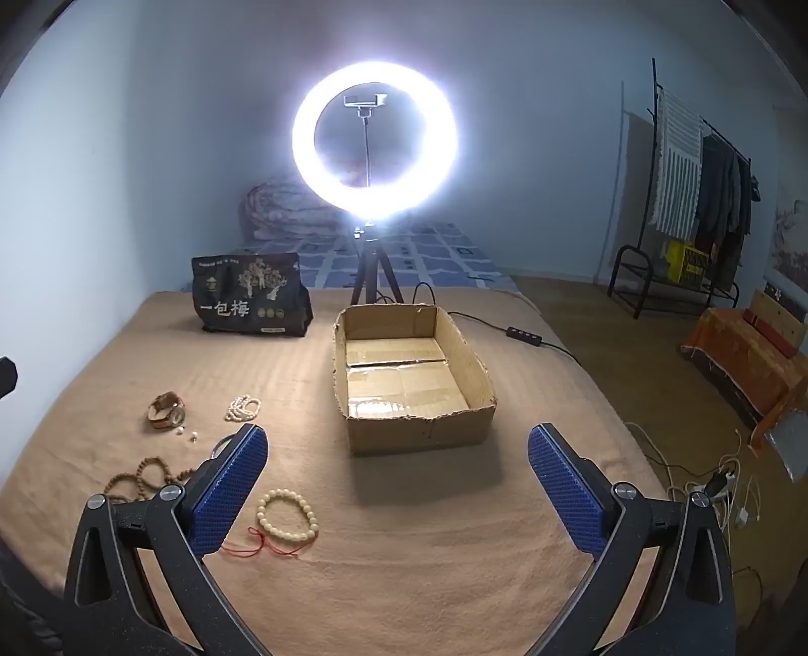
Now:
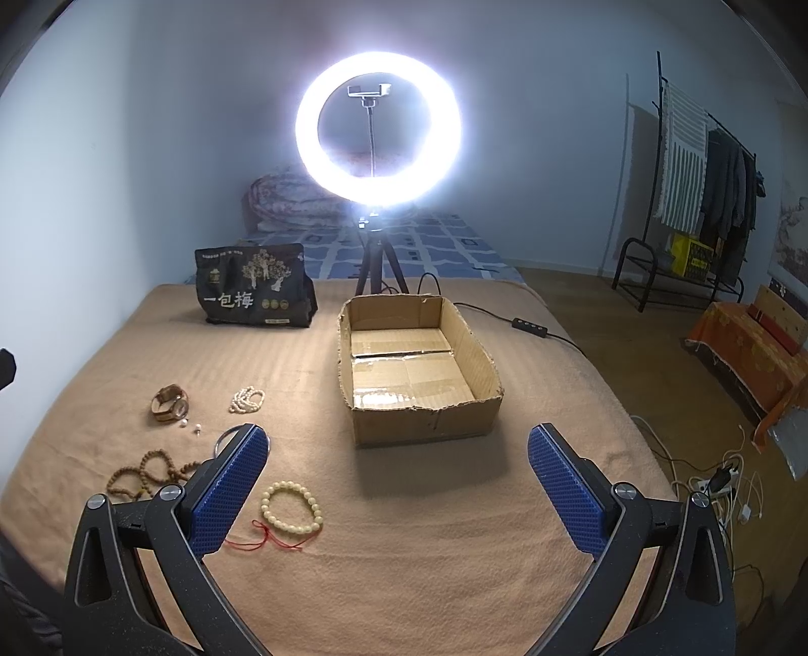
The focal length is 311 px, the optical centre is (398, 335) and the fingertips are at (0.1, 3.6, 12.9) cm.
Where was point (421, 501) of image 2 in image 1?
[416, 509]
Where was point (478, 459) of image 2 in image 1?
[473, 468]
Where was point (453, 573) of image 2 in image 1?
[448, 580]
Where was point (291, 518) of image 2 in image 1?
[287, 526]
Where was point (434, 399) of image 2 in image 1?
[429, 408]
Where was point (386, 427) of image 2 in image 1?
[381, 436]
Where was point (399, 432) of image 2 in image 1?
[394, 441]
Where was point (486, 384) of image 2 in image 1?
[480, 393]
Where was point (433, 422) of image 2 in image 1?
[427, 430]
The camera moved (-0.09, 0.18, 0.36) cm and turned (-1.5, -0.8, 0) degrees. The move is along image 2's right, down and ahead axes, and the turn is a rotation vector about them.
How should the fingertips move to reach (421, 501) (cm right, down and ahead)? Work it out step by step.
Same point in image 1: (416, 509)
Lens distortion: too large to triangulate
Estimated depth ≈ 27.2 cm
Right of the camera ≈ 2.3 cm
Down from the camera ≈ 16.2 cm
Offset = (right, down, depth) - fingertips = (2.3, 16.2, 27.2) - (0.1, 3.6, 12.9) = (2.2, 12.6, 14.3) cm
Between the fingers? no
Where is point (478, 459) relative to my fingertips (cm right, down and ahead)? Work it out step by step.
Same point in image 1: (473, 468)
Lens distortion: small
Without the rotation = (473, 468) rotated by (1.5, 0.8, 0) degrees = (477, 459)
Disparity in x = 477 - 478 = -1 px, too small to triangulate
Estimated depth ≈ 31.3 cm
Right of the camera ≈ 8.8 cm
Down from the camera ≈ 13.6 cm
Offset = (right, down, depth) - fingertips = (8.8, 13.6, 31.3) - (0.1, 3.6, 12.9) = (8.7, 10.0, 18.4) cm
Between the fingers? no
